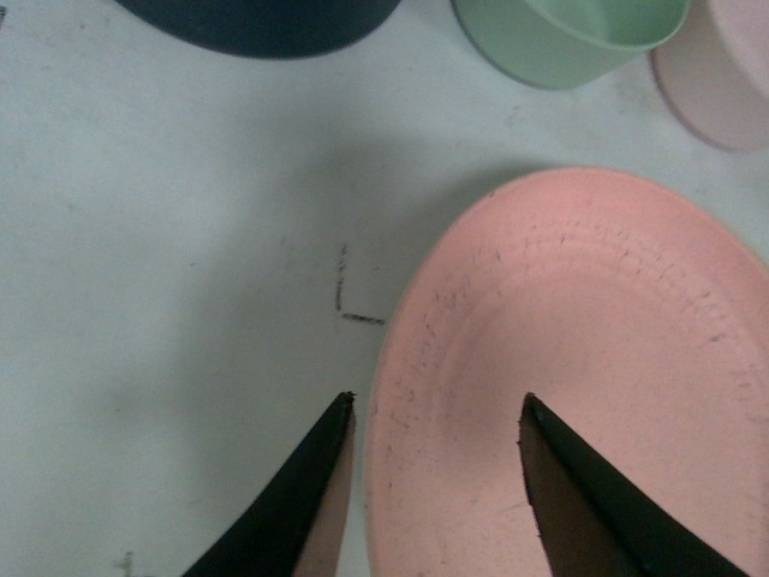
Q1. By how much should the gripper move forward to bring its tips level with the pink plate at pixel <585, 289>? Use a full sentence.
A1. Looking down the gripper's axis, the fingertips are behind the pink plate at pixel <585, 289> by 0.108 meters.

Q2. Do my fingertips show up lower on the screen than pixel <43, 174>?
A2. Yes.

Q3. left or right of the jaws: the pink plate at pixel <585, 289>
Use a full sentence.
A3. Relative to the gripper, the pink plate at pixel <585, 289> is on the right.

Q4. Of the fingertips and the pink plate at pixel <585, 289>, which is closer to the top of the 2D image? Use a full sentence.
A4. The pink plate at pixel <585, 289> is closer to the top edge than the fingertips.

